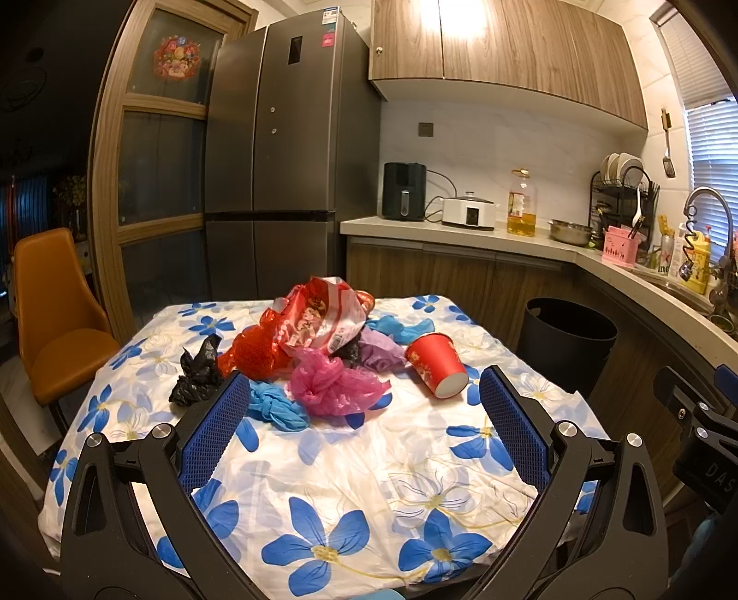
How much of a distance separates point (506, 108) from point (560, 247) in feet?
3.01

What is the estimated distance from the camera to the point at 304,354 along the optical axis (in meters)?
0.30

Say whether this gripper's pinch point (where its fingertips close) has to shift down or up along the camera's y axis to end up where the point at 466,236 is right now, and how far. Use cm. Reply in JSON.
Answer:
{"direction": "up", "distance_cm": 25.3}

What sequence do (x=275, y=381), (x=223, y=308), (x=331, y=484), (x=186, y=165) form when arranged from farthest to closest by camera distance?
(x=186, y=165) → (x=223, y=308) → (x=275, y=381) → (x=331, y=484)

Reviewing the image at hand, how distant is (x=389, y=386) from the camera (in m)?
0.33

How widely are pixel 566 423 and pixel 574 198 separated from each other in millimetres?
1768

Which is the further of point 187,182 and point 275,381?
point 187,182

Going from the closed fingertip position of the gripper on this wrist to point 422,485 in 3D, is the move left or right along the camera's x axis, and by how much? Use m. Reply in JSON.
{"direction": "right", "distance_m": 0.059}

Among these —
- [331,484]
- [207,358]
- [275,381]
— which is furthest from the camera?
[275,381]

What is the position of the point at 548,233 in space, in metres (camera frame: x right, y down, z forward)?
(1.040, -0.342, 1.331)

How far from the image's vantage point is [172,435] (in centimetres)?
6.1

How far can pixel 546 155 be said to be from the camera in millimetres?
1230

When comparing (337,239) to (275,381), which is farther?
(337,239)

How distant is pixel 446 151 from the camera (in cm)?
141.3

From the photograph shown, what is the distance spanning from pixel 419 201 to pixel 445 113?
0.61m

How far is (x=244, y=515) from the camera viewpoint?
0.573 ft

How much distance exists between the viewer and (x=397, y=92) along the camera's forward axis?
124.1 cm

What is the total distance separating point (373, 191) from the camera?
1.50 m

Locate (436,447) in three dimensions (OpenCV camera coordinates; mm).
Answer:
(82, 180, 288)

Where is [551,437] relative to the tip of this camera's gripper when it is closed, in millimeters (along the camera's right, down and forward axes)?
(55, 7, -70)

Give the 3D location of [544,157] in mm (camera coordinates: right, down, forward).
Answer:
(1024, -786, 1237)

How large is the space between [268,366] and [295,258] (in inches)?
32.34

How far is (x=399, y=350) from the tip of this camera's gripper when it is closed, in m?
0.29

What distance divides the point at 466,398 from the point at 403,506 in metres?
0.19

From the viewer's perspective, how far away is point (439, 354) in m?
0.37

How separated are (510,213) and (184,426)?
148.3cm

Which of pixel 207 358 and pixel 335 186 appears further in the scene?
pixel 335 186
